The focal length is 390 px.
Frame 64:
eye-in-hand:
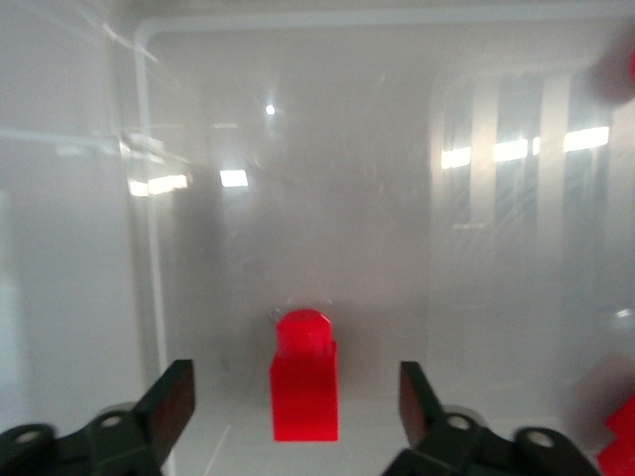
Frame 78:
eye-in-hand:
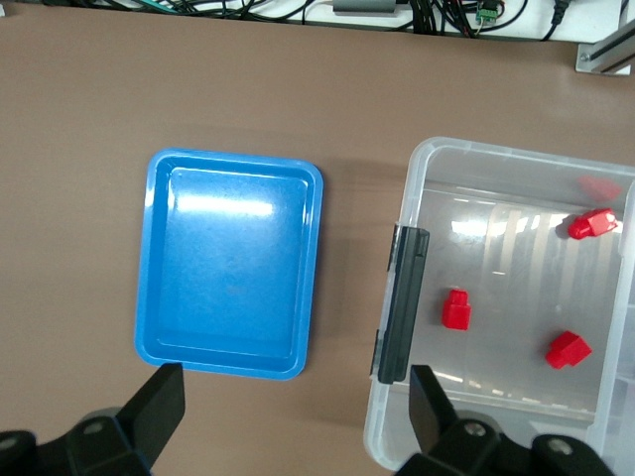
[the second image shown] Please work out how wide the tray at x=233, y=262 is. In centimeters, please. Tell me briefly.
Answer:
It's about 26.7 cm across.
